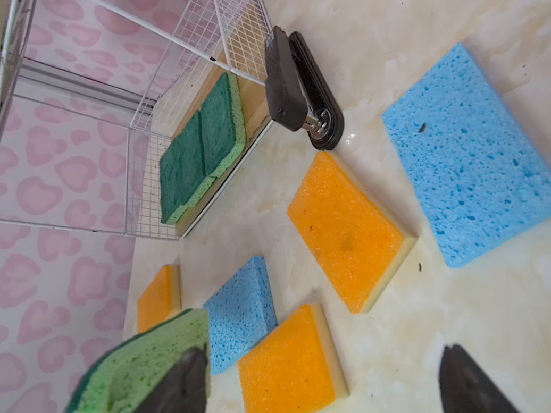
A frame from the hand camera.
Treated as a south-up map, would the orange sponge at pixel (360, 244) lie to the south of the green sponge at pixel (130, 370)?
Options: yes | no
yes
If this photo were mirrored top-to-bottom, would the green sponge at pixel (130, 370) appear on the right or left of the blue sponge at pixel (488, 189)?
Options: right | left
left
To make more packing room between the gripper and the green sponge at pixel (130, 370), which direction should the green sponge at pixel (130, 370) be pushed, as seen from the camera, left or right?
Options: left | right
left
Shifting the gripper to the camera's right: is that moving closer to the blue sponge at pixel (488, 189)?
Options: yes | no
yes
